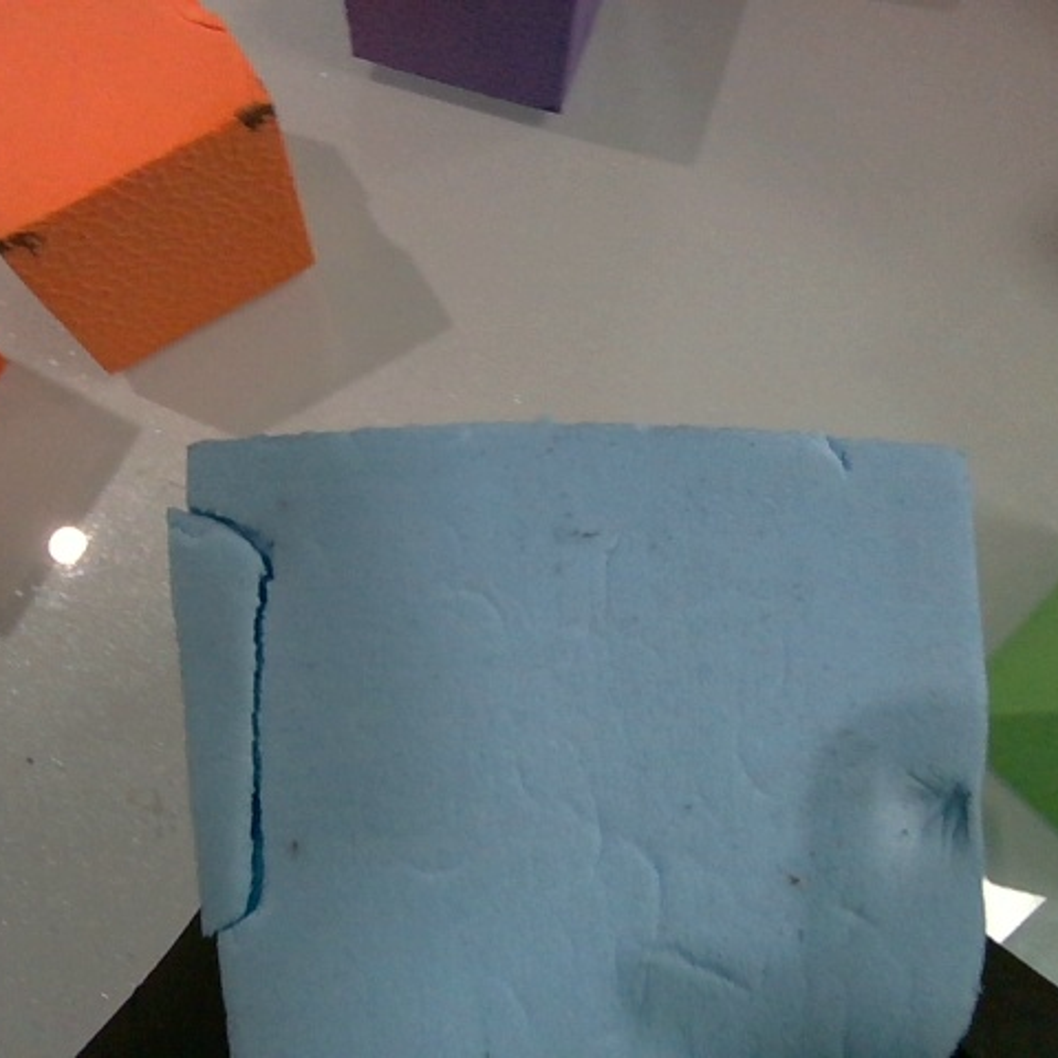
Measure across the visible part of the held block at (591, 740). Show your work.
Actual span ≈ 5.8 cm
Edges: (188, 740), (986, 740)
Apparent span = 986 - 188 = 798 px
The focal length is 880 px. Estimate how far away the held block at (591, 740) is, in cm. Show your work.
Distance from the camera = focal length × actual span / apparent span = 880 × 5.8 / 798 = 6.4 cm
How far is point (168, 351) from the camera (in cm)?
22.2
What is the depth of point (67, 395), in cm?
22.0
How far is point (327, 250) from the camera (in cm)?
22.9
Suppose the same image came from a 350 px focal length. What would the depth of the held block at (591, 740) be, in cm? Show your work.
Distance from the camera = focal length × actual span / apparent span = 350 × 5.8 / 798 = 2.5 cm
